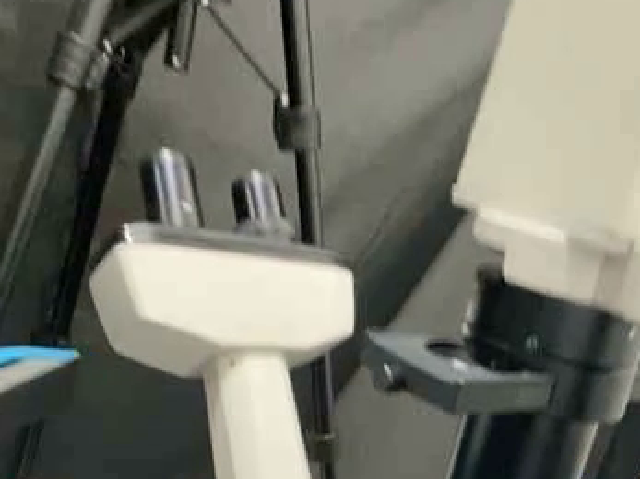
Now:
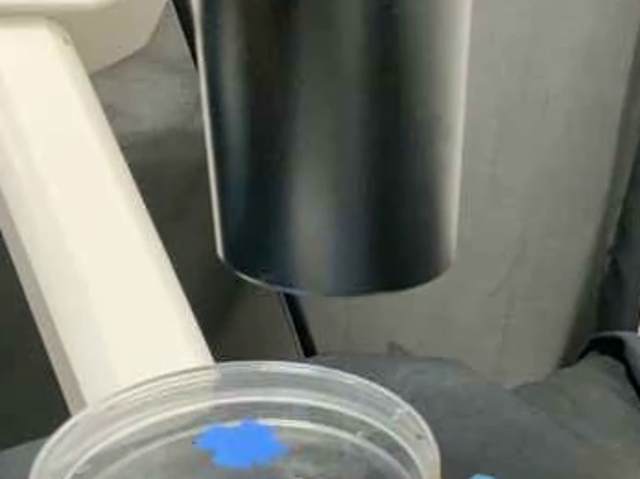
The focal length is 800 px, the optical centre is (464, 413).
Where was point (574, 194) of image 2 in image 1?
hidden
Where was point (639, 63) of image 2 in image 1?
hidden
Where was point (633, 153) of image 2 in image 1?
[611, 428]
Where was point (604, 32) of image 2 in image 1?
hidden
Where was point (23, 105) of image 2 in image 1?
[257, 407]
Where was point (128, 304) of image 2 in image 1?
out of view
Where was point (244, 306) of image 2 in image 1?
out of view
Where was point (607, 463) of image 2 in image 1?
out of view
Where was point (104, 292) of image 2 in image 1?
out of view
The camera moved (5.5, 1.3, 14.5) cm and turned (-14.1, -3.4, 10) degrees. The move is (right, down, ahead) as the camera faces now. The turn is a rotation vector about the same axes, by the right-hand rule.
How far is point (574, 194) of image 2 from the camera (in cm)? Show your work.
Same point in image 1: hidden, so can't triangulate
Depth ~ 100.2 cm
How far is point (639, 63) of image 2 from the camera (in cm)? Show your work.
Same point in image 1: hidden, so can't triangulate
Depth ~ 93.4 cm
